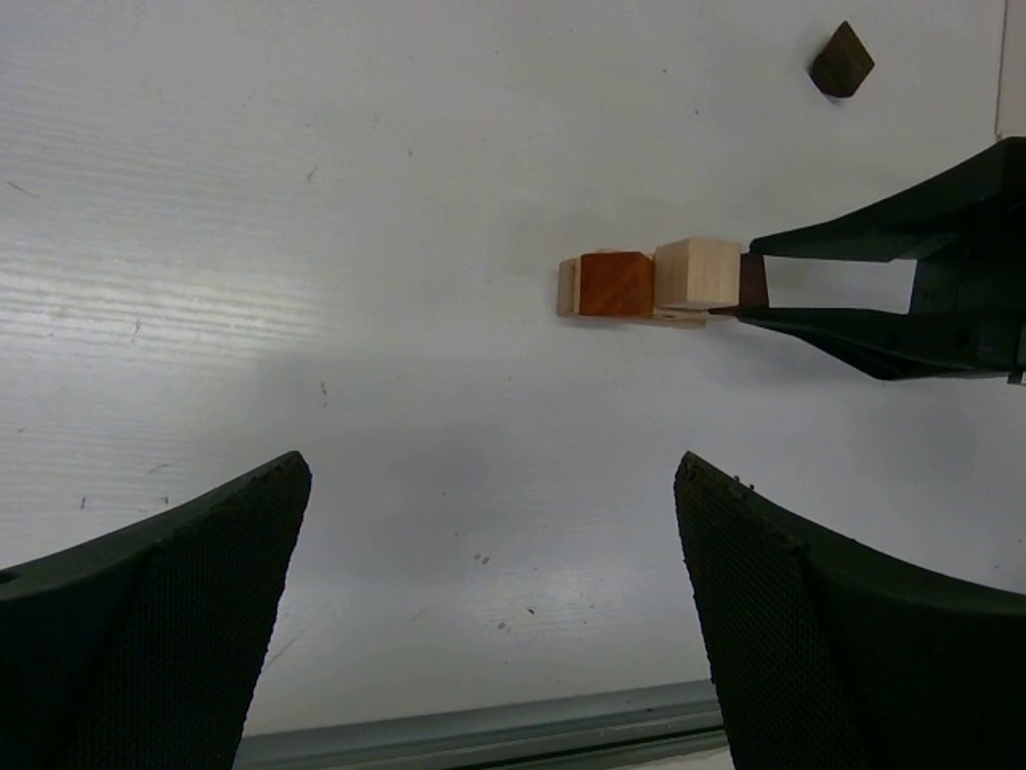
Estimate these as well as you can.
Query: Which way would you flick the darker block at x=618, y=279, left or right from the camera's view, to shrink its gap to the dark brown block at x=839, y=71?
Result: right
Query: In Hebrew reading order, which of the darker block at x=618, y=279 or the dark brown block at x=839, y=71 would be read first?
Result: the dark brown block
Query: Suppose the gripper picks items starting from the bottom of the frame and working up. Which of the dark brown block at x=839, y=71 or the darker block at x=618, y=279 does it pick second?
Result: the dark brown block
